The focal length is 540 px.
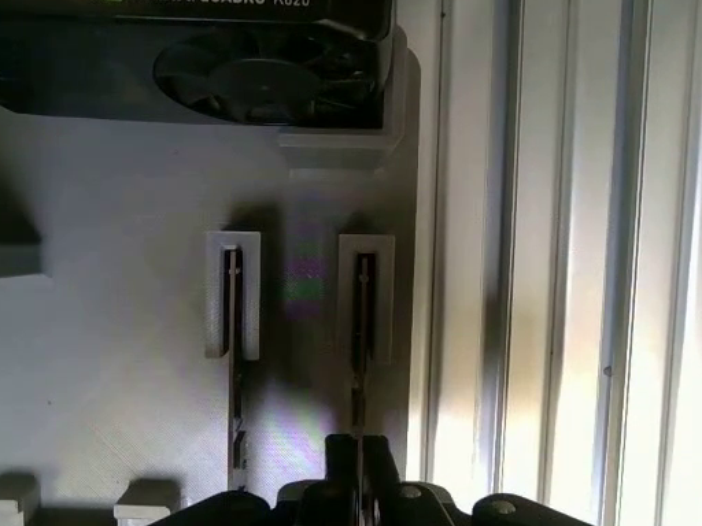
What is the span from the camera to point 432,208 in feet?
0.57

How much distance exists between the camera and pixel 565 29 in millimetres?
171

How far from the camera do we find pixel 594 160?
17.4 cm

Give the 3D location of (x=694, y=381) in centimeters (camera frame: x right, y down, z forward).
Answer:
(11.2, 3.9, 18.0)

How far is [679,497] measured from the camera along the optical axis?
0.598ft

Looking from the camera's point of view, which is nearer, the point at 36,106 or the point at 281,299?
the point at 36,106

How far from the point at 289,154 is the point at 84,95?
2.23 inches

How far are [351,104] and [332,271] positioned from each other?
57 millimetres

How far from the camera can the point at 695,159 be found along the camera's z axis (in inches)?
6.92

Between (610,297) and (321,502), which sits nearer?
(321,502)

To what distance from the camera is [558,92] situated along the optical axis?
6.78 inches

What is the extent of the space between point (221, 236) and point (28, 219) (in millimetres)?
69

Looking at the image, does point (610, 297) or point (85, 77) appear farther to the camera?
point (610, 297)

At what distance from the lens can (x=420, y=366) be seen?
0.572 ft

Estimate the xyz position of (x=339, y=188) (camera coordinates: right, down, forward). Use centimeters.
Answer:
(-0.4, -2.3, 16.7)

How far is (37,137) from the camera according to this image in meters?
0.16

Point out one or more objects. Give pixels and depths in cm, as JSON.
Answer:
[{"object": "grey holder", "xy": [214, 308], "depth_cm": 14.3}, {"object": "ram", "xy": [364, 308], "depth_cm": 14.6}, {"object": "graphics card", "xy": [156, 32], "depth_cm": 9.5}]
